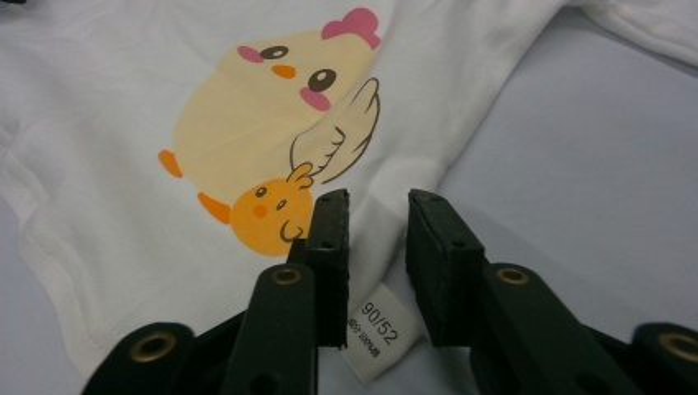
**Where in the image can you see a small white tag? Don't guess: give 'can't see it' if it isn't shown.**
377,331

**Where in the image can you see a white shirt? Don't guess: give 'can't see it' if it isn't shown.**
106,204

